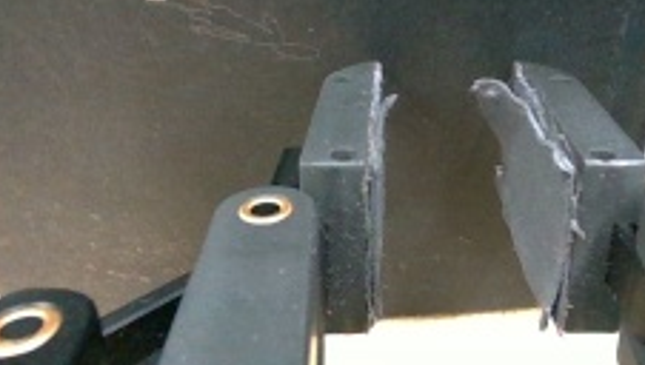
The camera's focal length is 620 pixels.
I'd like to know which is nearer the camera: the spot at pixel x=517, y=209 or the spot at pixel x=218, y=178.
The spot at pixel x=517, y=209.
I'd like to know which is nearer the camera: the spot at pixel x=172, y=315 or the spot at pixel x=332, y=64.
The spot at pixel x=172, y=315.
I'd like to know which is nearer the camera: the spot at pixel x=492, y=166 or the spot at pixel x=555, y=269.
The spot at pixel x=555, y=269.
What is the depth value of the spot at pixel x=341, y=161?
78 mm.
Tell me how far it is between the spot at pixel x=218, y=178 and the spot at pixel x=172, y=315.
71 mm.
